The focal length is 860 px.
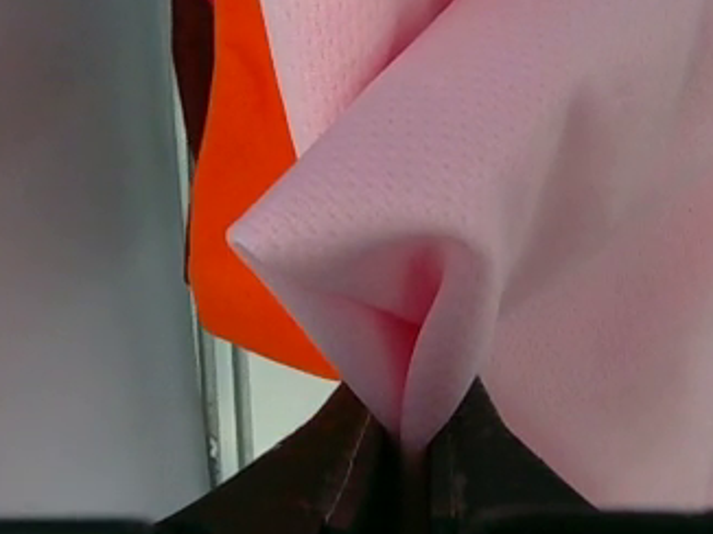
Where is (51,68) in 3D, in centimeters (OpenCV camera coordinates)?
(-12.9, -8.5, 38.1)

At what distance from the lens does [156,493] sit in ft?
1.500

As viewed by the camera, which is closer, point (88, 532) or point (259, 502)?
point (88, 532)

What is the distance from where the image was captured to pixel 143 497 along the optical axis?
449mm

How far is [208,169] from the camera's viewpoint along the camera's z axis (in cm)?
32.2

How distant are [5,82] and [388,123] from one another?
0.297 metres

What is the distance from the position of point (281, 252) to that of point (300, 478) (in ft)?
0.087

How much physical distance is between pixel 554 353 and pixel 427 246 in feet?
0.249

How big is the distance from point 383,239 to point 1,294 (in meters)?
0.298

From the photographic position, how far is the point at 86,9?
39.6 cm

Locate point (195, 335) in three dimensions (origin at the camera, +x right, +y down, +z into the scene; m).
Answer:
(-0.083, 0.036, 0.458)

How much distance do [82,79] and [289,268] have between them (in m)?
0.326

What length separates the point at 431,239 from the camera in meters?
0.103

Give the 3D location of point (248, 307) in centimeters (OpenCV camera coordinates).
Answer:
(-4.0, 1.5, 33.2)

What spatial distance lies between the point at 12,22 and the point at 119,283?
0.417ft

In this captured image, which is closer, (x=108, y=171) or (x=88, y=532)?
(x=88, y=532)

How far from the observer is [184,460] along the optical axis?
1.565 feet

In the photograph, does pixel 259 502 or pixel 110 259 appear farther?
pixel 110 259

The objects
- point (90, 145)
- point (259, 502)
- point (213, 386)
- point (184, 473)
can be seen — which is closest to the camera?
point (259, 502)

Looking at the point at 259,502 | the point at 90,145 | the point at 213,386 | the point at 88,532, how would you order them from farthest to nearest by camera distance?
the point at 213,386, the point at 90,145, the point at 259,502, the point at 88,532

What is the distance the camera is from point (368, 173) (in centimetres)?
10.2

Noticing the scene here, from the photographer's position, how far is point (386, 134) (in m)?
0.104

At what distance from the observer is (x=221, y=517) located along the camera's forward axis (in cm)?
7.9
